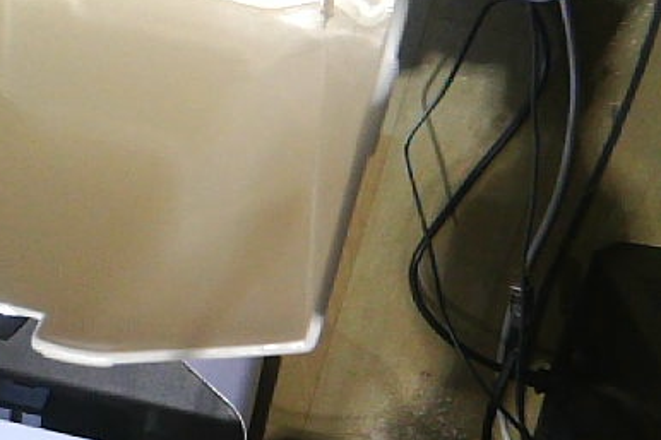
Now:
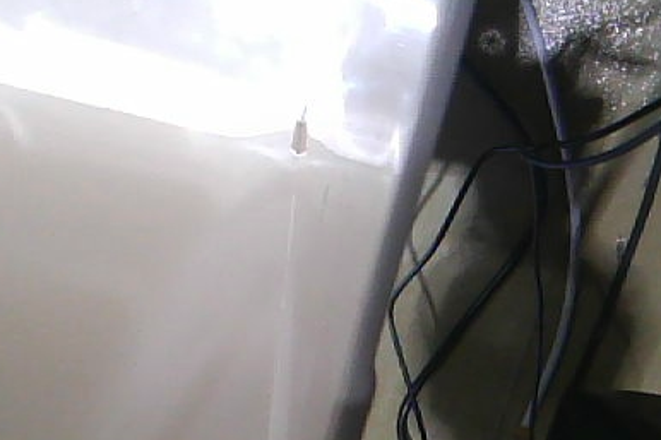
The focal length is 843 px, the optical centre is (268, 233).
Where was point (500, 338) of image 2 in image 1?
[503, 194]
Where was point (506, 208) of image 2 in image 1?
[512, 74]
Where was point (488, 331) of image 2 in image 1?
[493, 188]
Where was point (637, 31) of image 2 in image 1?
out of view
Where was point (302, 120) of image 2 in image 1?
out of view
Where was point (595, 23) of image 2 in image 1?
out of view
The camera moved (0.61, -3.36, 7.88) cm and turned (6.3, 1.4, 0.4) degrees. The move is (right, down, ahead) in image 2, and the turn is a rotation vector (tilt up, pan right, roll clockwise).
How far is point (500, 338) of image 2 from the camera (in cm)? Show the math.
Match in image 1: (503, 194)
Lens distortion: small
With the camera's turn undone = (503, 194) rotated by (-6.3, -1.4, -0.4) degrees = (481, 285)
Disparity in y = 285 - 338 = -53 px
Pixels from centre = 285 - 233 = 52 px
Depth = (focal length · move down - pixels from centre · move ahead) / disparity = (843 · (-3.36) - 52 · 7.88) / (-53) = (-2832.48 - 409.76) / (-53) = -3242.24 / (-53) = 61.2 cm
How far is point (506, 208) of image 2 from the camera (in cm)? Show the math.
Match in image 1: (512, 74)
Lens distortion: small
With the camera's turn undone = (512, 74) rotated by (-6.3, -1.4, -0.4) degrees = (486, 168)
Disparity in y = 168 - 208 = -40 px
Pixels from centre = 168 - 233 = -65 px
Depth = (focal length · move down - pixels from centre · move ahead) / disparity = (843 · (-3.36) - (-65) · 7.88) / (-40) = (-2832.48 - (-512.2)) / (-40) = -2320.28 / (-40) = 58.0 cm
